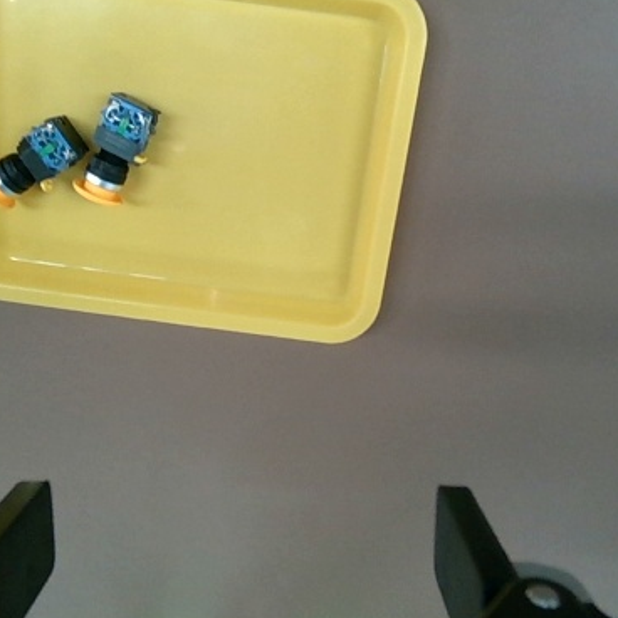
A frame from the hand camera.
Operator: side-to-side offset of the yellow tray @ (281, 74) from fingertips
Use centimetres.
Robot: I'd say 0.4 cm to the right.
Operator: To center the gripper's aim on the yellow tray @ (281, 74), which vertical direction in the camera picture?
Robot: Move up in the image.
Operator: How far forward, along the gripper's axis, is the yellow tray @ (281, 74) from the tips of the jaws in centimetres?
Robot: 33.0 cm.
